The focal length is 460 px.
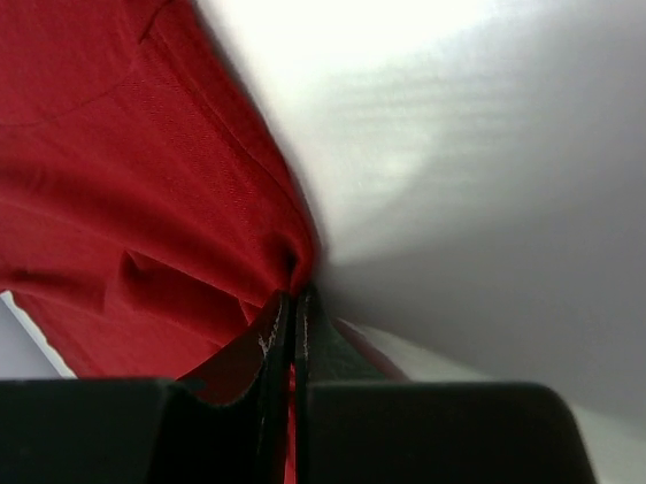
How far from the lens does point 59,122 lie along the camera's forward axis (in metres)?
0.190

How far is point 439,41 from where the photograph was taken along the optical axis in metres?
0.082

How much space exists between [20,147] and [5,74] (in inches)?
1.69

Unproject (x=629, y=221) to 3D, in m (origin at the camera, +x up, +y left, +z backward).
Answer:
(0.004, -0.054, -0.080)

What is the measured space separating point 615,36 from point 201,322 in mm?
161

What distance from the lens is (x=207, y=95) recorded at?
125 mm

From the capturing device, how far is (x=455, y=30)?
0.260 ft

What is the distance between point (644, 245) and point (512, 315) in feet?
0.109

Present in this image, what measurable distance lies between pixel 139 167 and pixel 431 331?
0.394ft

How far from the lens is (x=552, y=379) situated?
0.110 metres

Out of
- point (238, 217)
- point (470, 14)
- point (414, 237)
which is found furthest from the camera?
point (238, 217)

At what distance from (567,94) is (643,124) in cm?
1.2

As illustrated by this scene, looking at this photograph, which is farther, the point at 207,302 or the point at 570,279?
the point at 207,302

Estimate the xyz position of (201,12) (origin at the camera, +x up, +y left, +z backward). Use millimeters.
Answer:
(58, 31, -113)

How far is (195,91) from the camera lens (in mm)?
128

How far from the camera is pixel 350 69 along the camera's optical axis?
0.096m

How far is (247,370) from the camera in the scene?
3.22 inches

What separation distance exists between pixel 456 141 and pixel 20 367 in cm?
93.9

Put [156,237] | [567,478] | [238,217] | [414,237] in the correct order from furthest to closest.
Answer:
[156,237], [238,217], [414,237], [567,478]

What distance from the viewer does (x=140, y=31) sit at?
0.129 m

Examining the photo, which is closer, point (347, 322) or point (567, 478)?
point (567, 478)

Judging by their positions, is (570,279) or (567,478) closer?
(567,478)

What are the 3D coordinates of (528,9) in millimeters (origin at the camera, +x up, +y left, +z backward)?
(37, -32, -71)
